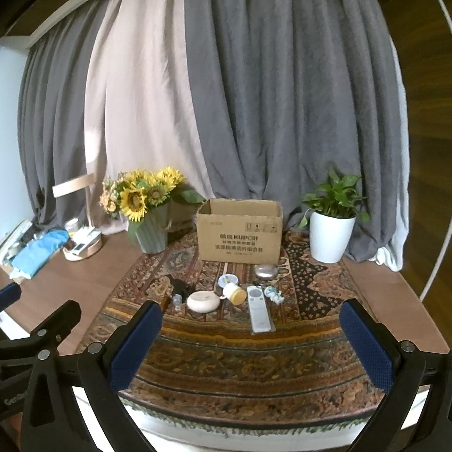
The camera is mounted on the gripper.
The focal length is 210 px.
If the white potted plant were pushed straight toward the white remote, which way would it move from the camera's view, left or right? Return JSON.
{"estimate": "left"}
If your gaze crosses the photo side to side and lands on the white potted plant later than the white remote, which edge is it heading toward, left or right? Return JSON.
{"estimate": "right"}
